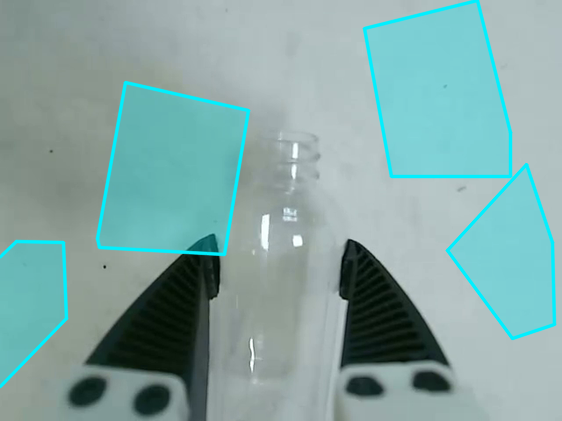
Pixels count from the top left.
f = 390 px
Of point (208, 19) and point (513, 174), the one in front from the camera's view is point (208, 19).
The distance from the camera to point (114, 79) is 13 cm.
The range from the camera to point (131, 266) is 15 cm.
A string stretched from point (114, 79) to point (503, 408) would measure 21 cm.
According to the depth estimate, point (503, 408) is 18 cm from the camera.
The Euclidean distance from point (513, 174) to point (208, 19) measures 12 cm.
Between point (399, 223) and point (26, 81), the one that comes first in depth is point (26, 81).
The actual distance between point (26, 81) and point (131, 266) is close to 7 cm.
